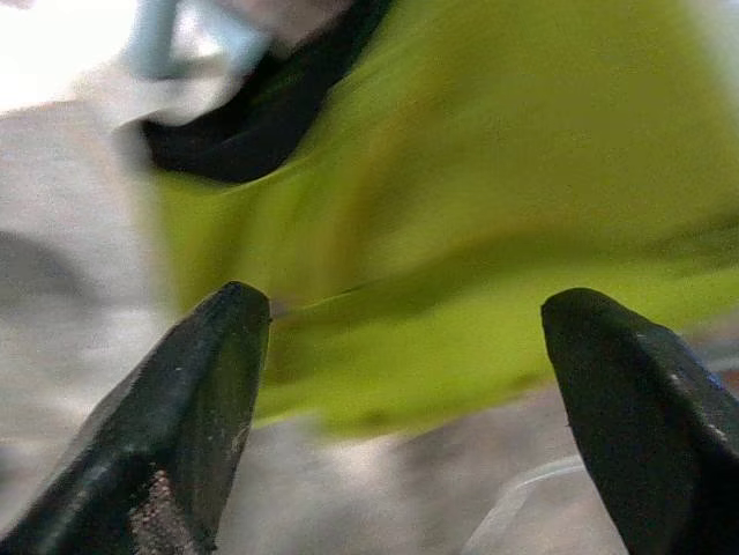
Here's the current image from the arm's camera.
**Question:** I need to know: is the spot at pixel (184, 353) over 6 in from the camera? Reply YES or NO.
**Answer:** NO

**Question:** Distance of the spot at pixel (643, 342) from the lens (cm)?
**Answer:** 7.1 cm

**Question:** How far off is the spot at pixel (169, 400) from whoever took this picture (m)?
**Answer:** 0.060 m

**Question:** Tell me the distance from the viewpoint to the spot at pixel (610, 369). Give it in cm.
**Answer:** 7.7 cm

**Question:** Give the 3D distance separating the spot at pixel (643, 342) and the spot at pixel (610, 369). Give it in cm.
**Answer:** 0.8 cm

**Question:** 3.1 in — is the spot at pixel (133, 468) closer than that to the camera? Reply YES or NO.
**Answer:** YES

